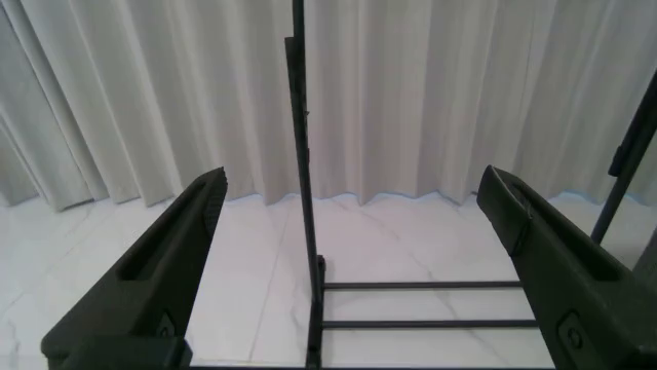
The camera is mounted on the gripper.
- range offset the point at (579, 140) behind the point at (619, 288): 121.9 cm
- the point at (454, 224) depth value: 131.9 cm
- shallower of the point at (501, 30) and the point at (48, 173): the point at (501, 30)
